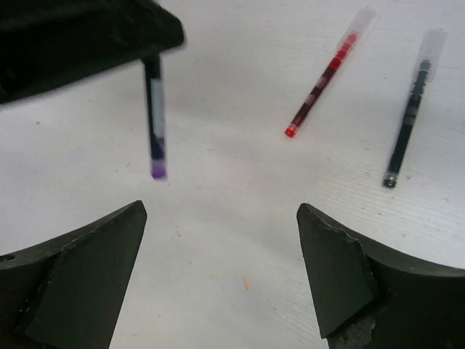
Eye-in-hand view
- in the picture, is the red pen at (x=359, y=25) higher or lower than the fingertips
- Higher
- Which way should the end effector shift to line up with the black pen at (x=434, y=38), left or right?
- Right
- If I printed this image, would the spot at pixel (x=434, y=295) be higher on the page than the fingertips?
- No
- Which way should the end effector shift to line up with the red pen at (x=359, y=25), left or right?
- Right
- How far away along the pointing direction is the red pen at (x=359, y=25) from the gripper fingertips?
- Approximately 205 mm
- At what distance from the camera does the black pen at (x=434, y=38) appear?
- Approximately 245 mm
